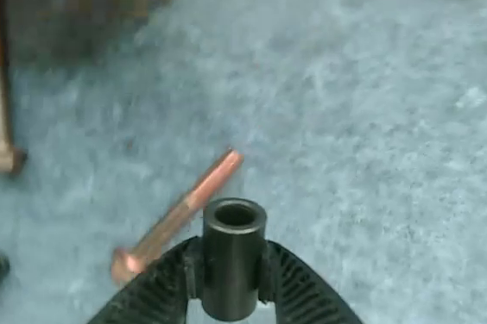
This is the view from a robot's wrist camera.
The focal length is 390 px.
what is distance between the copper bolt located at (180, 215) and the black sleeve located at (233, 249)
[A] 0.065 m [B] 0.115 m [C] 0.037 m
[A] 0.065 m
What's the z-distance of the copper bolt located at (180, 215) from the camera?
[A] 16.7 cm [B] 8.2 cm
[A] 16.7 cm
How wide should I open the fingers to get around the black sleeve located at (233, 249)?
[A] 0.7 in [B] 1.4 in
[A] 0.7 in
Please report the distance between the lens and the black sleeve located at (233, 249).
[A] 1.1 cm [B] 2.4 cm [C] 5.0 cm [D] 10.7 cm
[D] 10.7 cm
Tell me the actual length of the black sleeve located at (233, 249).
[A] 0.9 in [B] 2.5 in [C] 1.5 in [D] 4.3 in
[C] 1.5 in
